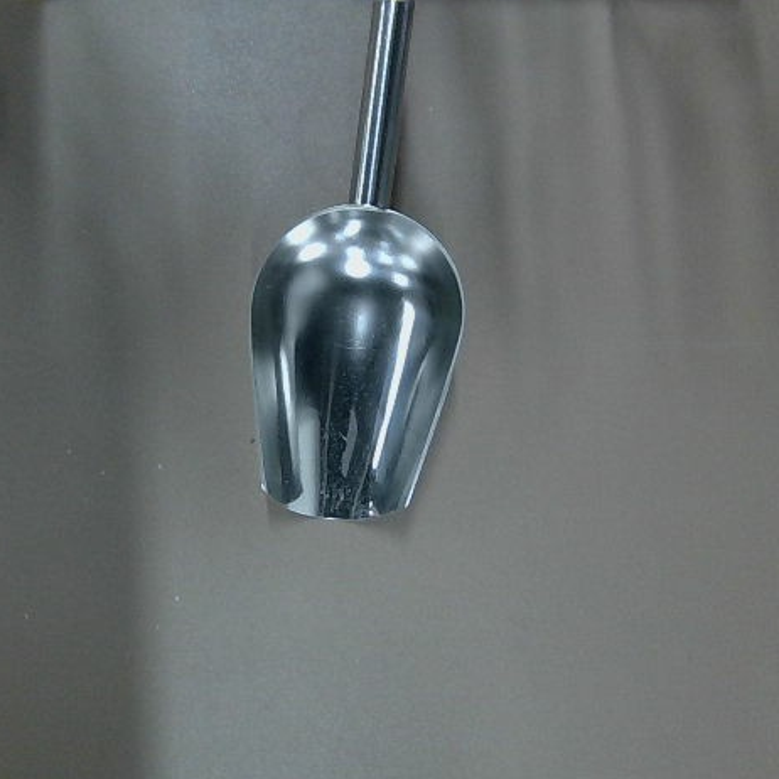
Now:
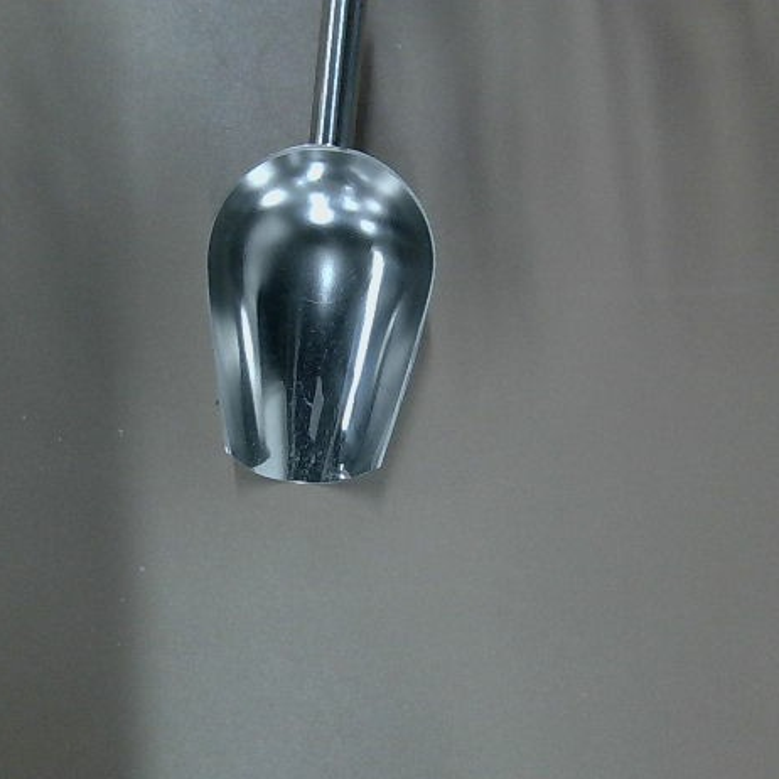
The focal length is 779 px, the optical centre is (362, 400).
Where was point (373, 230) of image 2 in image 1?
[405, 283]
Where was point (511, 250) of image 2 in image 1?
[532, 301]
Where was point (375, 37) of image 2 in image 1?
[408, 101]
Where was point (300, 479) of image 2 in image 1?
[330, 516]
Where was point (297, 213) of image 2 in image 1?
[335, 265]
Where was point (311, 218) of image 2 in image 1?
[347, 270]
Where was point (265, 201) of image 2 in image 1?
[305, 255]
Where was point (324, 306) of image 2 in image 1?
[356, 351]
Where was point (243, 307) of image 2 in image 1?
[282, 353]
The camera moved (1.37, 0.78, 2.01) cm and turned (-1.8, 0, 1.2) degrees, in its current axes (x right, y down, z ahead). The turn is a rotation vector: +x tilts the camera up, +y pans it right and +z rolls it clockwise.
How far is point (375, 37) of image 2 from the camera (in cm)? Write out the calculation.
Match in image 1: (408, 101)
Lens distortion: small
Without the rotation = (408, 101) rotated by (1.8, 0, -1.2) degrees = (402, 72)
Shift in y = 72 − 37 = 35 px
Pixels from centre = 72 − 400 = -328 px
Depth = (focal length × move down − pixels from centre × move ahead) ÷ shift = (779 × 0.78 − (-328) × 2.01) ÷ 35 = (607.62 − (-659.28)) ÷ 35 = 1266.9 ÷ 35 = 36.2 cm
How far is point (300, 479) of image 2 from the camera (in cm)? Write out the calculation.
Match in image 1: (330, 516)
Lens distortion: small
Without the rotation = (330, 516) rotated by (1.8, 0, -1.2) degrees = (332, 492)
Shift in x = 332 − 300 = 32 px
Pixels from centre = 332 − 362 = -30 px
Depth = (focal length × move right − pixels from centre × move ahead) ÷ shift = (779 × 1.37 − (-30) × 2.01) ÷ 32 = (1067.23 − (-60.3)) ÷ 32 = 1127.53 ÷ 32 = 35.2 cm
